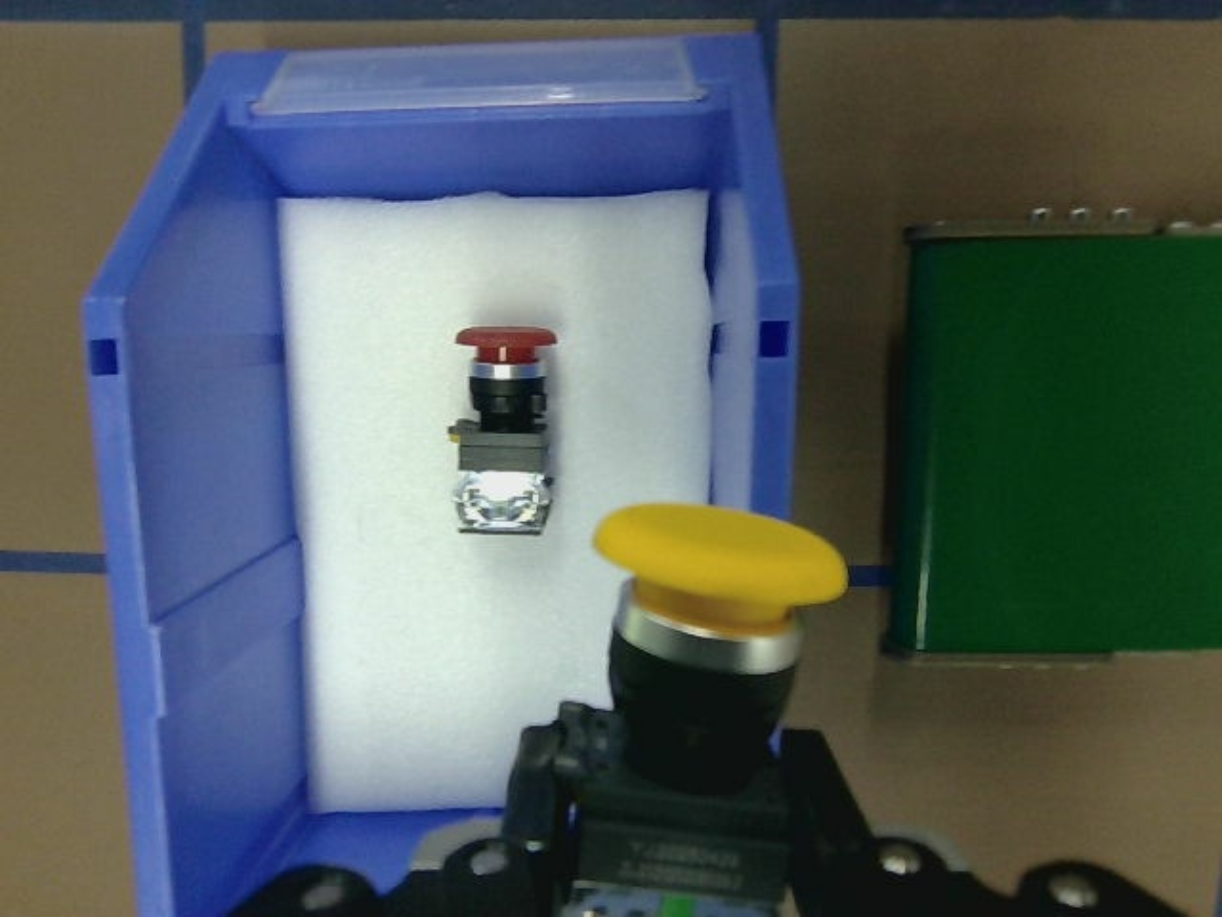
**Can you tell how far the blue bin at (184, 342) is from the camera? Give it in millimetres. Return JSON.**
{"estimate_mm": 287}

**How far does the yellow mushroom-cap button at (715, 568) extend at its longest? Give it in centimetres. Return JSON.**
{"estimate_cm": 3.9}

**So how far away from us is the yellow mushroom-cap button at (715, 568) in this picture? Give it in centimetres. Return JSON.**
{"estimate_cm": 13.2}

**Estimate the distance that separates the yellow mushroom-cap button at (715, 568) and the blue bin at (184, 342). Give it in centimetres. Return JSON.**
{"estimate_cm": 22.6}

